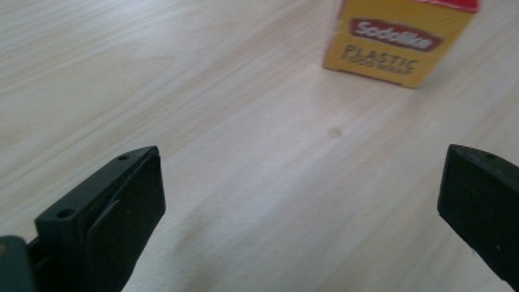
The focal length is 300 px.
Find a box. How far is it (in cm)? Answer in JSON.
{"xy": [399, 35], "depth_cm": 13.3}
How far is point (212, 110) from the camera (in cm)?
14.7
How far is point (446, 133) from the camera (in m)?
0.152
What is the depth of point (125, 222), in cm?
7.0
